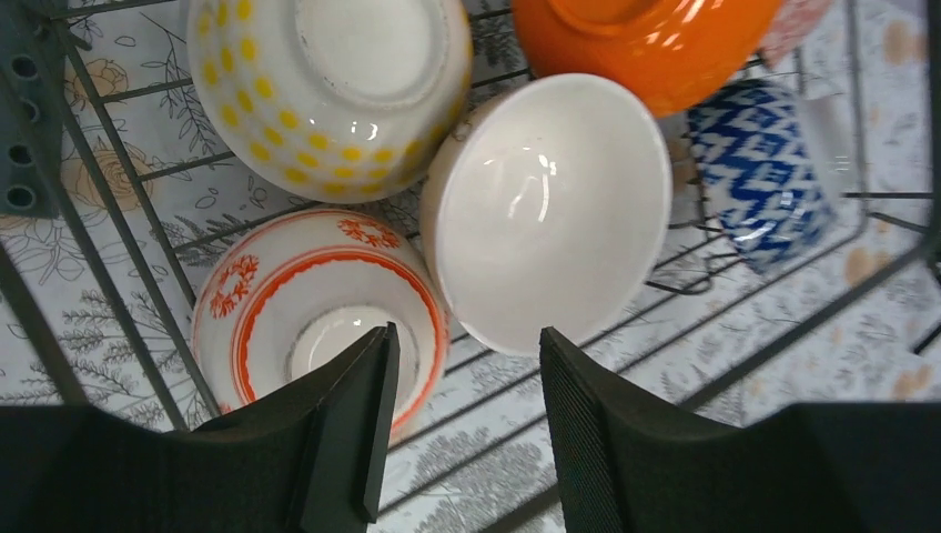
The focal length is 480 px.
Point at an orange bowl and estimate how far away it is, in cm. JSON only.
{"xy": [668, 47], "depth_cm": 17.8}
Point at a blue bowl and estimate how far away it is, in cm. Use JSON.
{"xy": [762, 169], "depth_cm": 22.8}
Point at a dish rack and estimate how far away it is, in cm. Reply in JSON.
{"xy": [680, 285], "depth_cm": 35.1}
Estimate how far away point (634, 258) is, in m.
0.227
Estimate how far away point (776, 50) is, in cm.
21.6
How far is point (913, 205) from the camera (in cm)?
47.4
